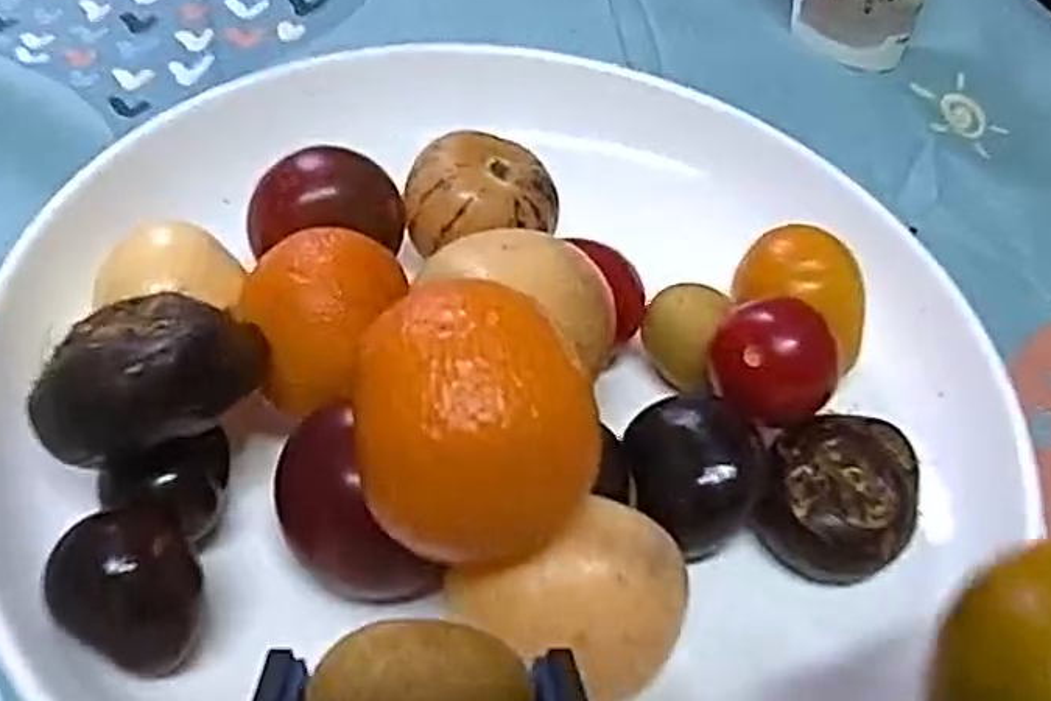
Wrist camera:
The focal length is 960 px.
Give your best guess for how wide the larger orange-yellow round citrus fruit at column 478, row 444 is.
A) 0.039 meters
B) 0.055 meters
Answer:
A
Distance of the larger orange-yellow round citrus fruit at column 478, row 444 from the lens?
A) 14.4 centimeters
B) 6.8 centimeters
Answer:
A
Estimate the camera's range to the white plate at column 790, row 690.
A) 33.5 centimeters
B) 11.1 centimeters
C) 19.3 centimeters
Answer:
C
